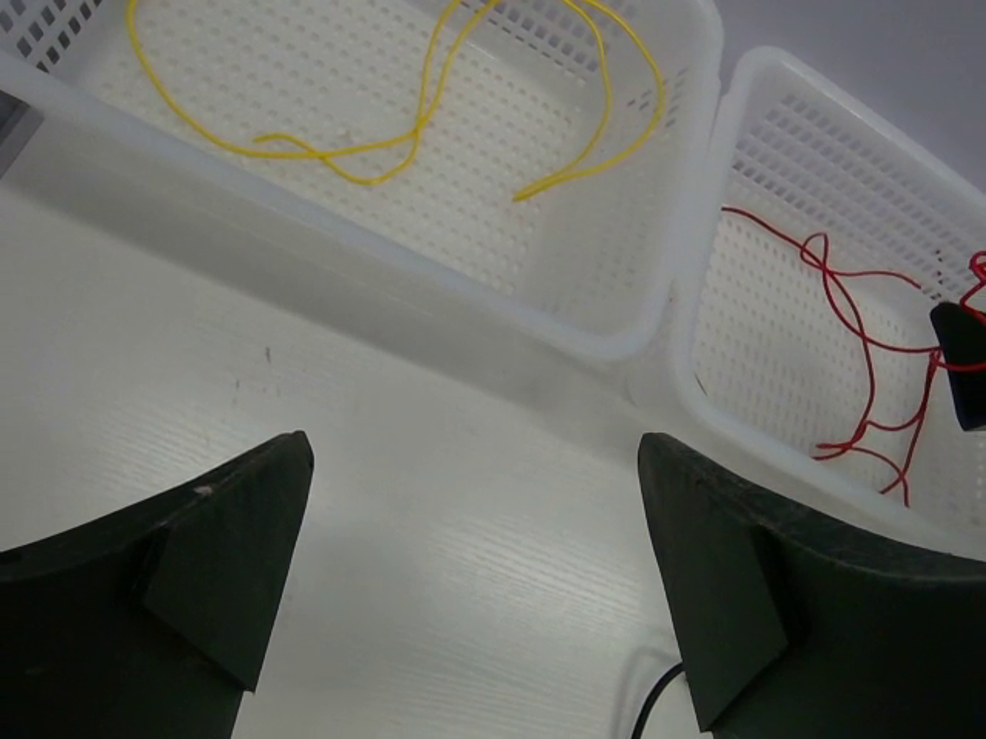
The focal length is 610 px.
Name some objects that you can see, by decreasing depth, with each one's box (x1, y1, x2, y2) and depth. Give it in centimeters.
red cable: [723, 206, 986, 507], 49.6 cm
white plastic basket: [670, 49, 986, 536], 45.3 cm
white plastic basket: [0, 0, 723, 359], 35.4 cm

